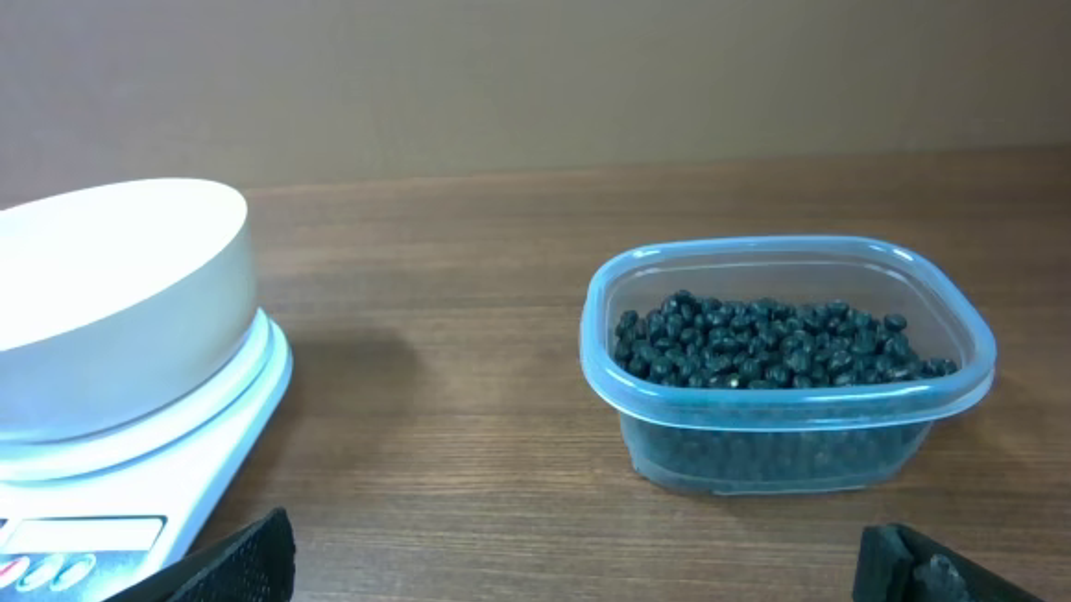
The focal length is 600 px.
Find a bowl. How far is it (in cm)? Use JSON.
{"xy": [815, 440], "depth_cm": 23.2}
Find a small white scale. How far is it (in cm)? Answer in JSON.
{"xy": [113, 486], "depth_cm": 26.4}
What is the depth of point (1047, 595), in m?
0.223
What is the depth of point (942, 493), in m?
0.261
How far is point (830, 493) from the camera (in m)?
0.264
